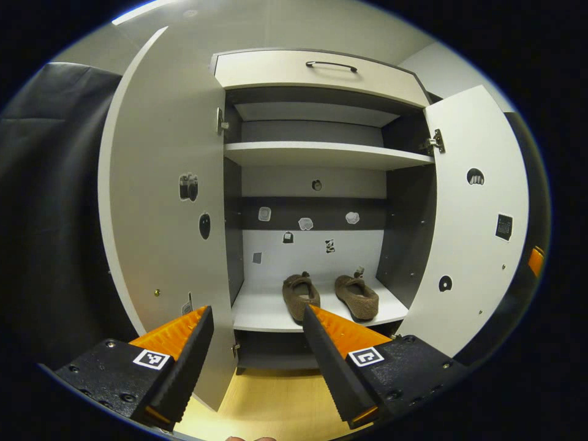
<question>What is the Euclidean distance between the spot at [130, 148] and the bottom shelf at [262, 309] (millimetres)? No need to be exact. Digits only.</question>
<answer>496</answer>
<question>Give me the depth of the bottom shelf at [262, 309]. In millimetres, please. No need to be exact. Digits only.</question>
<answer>465</answer>
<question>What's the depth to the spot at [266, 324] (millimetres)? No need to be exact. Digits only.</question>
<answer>399</answer>
